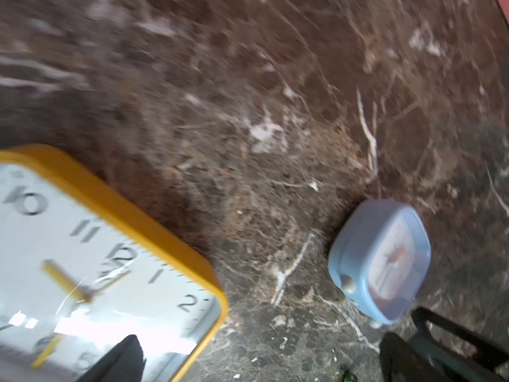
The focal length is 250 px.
Which side of the photo is the battery at (349, 378) on, right or left?
Answer: right
Reading the image from its top edge downward, does the battery at (349, 378) come before the alarm at (372, 252)?
Answer: no
Where would you grab the alarm at (372, 252), its left or right side, to pull it out toward the nearest side edge of the image?
Answer: right
A hand reaching in from which edge of the photo is more likely to knock the battery at (349, 378), left or right?
Answer: right
